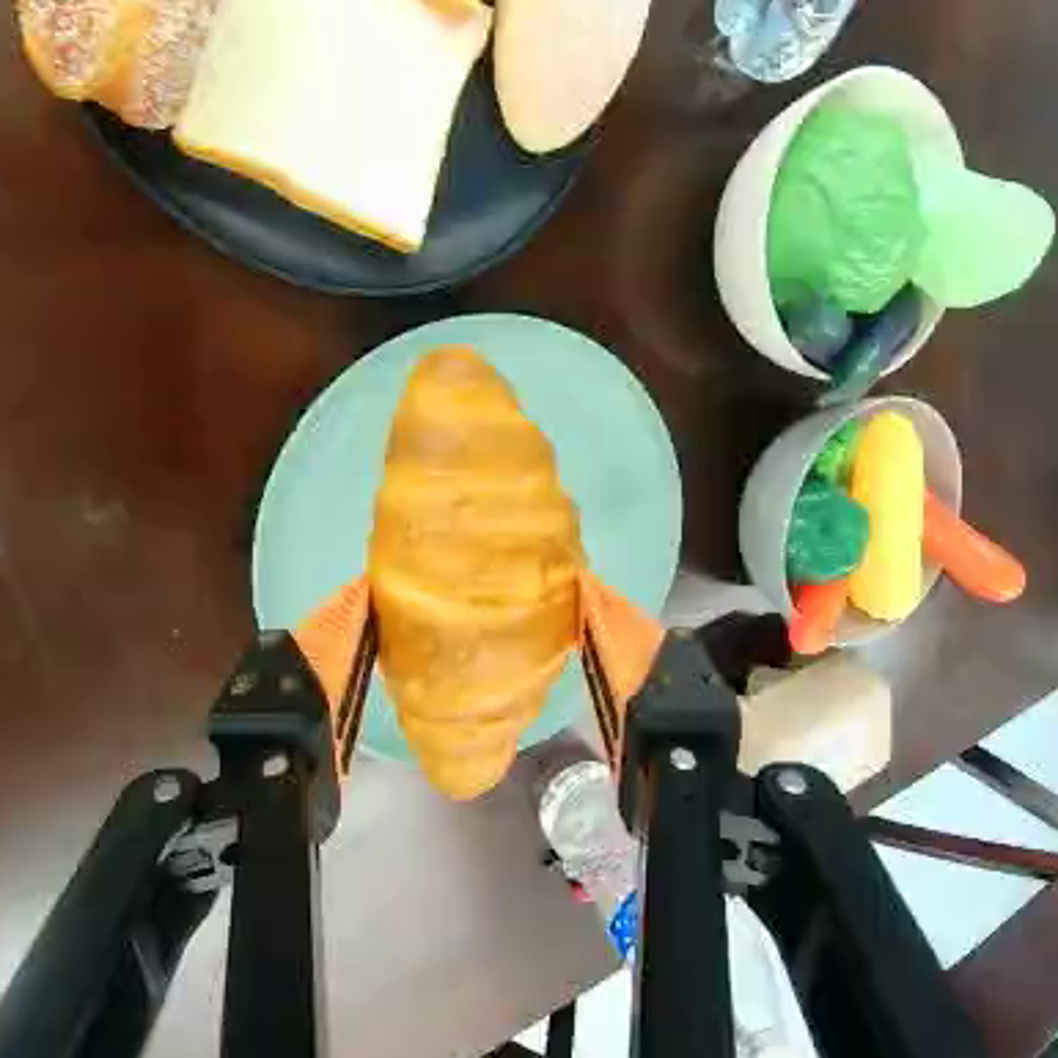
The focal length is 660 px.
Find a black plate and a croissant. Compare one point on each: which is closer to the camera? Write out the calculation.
Black plate: at (501, 188), depth: about 33.7 cm
Croissant: at (479, 556), depth: about 16.7 cm
Comparison: 16.7 < 33.7
Closer: croissant
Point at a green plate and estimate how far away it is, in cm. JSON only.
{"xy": [600, 421], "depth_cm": 39.1}
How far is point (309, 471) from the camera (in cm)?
32.6
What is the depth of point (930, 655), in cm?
59.6
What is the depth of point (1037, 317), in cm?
56.1
